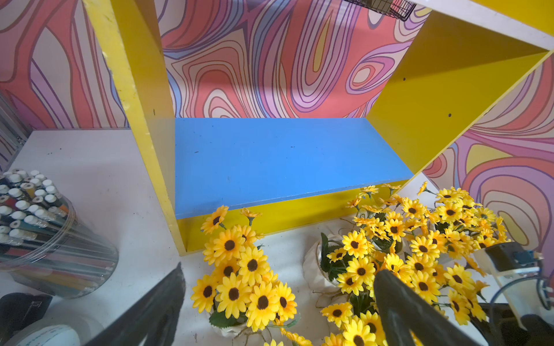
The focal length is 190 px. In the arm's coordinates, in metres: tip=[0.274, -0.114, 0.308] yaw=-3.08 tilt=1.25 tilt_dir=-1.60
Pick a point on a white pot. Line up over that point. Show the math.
White pot: at (316, 278)
Where the gripper would land: (234, 336)
Error right in the image ≈ 0.137 m
Error up in the image ≈ 0.084 m
Image right, in the arm's axes = (cos(yaw), sin(yaw)) = (cos(-3.08), sin(-3.08)) = (-0.998, -0.062)
Image up, in the arm's axes = (-sin(yaw), cos(yaw)) = (0.062, -0.998)
Move = error right × image right + error up × image up = 0.137 × (-0.998, -0.062) + 0.084 × (0.062, -0.998) = (-0.132, -0.092) m
Target = tip + move = (0.274, -0.114) + (-0.132, -0.092) = (0.142, -0.206) m
Length of the move = √((-0.132)² + (-0.092)²) = 0.161 m
Lined up already (within 0.02 m)? 0.161 ≥ 0.02, so no
